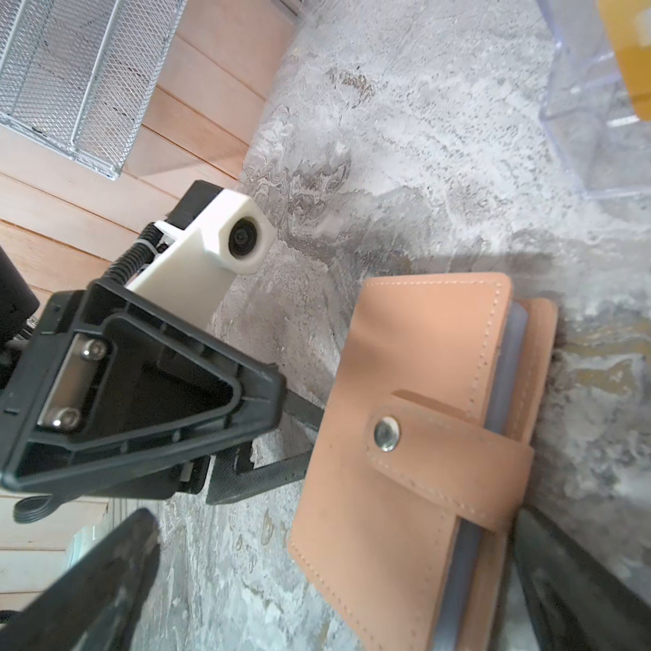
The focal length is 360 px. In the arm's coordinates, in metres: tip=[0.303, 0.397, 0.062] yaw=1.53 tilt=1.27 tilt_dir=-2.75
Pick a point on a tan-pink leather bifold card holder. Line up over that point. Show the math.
Tan-pink leather bifold card holder: at (406, 439)
Going straight down, the gripper lands at: (383, 531)
Error right in the picture ~ 0.019 m
Error up in the picture ~ 0.018 m
Picture right, in the arm's axes = (cos(yaw), sin(yaw)) = (cos(1.53), sin(1.53)) = (0.041, 0.999)
Picture up, in the arm's axes = (-sin(yaw), cos(yaw)) = (-0.999, 0.041)
Move = error right * picture right + error up * picture up = 0.019 * (0.041, 0.999) + 0.018 * (-0.999, 0.041) = (-0.017, 0.020) m
Goal = tip + move = (0.303, 0.397) + (-0.017, 0.020) = (0.286, 0.417) m
Distance to move = sqrt((-0.017)**2 + 0.020**2) = 0.026 m
Lined up before moving (within 0.02 m)? 0.026 >= 0.02, so no
